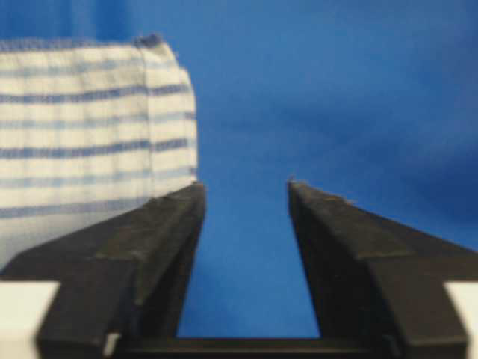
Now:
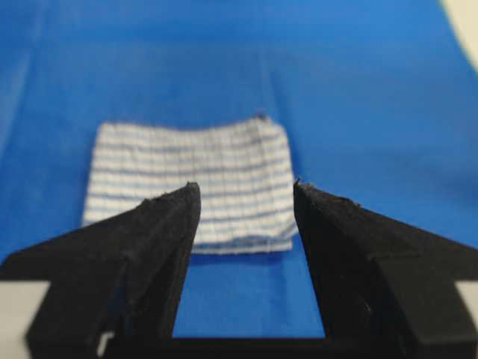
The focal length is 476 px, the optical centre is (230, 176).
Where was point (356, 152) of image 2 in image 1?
[265, 122]
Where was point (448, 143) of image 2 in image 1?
[429, 97]
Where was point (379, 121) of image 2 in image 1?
[313, 46]
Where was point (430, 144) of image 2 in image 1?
[399, 100]
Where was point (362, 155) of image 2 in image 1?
[275, 127]
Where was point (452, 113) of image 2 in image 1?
[442, 27]
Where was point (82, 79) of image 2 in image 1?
out of view
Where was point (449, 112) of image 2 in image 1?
[438, 25]
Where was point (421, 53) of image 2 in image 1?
out of view
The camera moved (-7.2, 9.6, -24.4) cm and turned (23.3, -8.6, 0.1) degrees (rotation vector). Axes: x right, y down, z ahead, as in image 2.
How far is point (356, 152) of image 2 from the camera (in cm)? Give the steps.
Same point in image 1: (265, 122)
Lens distortion: small
Corrected for the turn = (265, 122) rotated by (-23.3, 8.6, -0.1) degrees = (342, 321)
Disparity in y = 321 - 152 = 169 px
Pixels from centre = 321 - 176 = 145 px
Depth = (focal length · move down - pixels from centre · move ahead) / disparity = (476 · 9.6 - 145 · (-24.4)) / 169 = (4569.6 - (-3538)) / 169 = 8107.6 / 169 = 48.0 cm
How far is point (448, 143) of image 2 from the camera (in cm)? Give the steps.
Same point in image 1: (429, 97)
Lens distortion: small
Corrected for the turn = (429, 97) rotated by (-23.3, 8.6, -0.1) degrees = (524, 295)
Disparity in y = 295 - 143 = 152 px
Pixels from centre = 295 - 176 = 119 px
Depth = (focal length · move down - pixels from centre · move ahead) / disparity = (476 · 9.6 - 119 · (-24.4)) / 152 = (4569.6 - (-2903.6)) / 152 = 7473.2 / 152 = 49.2 cm
